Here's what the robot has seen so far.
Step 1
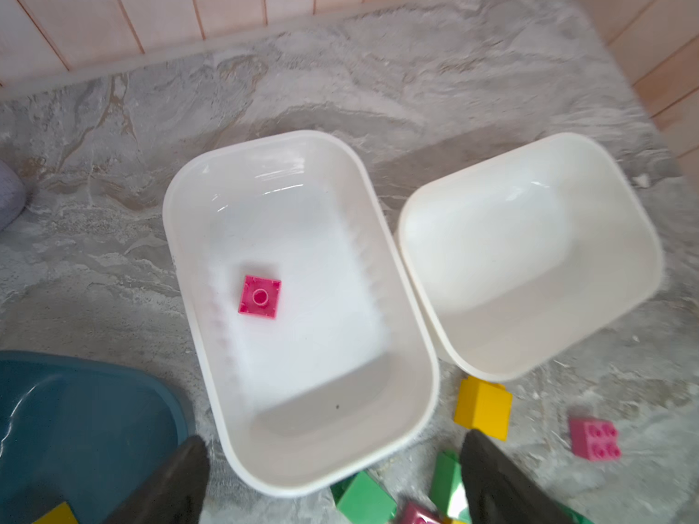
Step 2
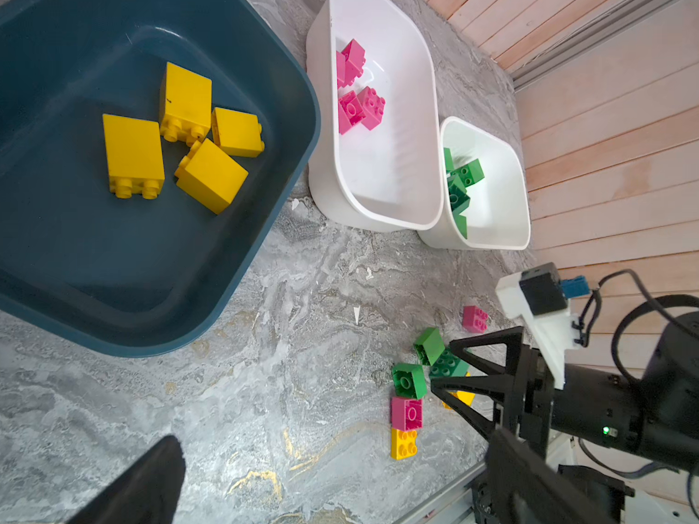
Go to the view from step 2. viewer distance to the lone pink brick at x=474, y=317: 47.9 cm
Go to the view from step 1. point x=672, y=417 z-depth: 34.4 cm
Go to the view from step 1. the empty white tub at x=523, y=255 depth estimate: 35.0 cm
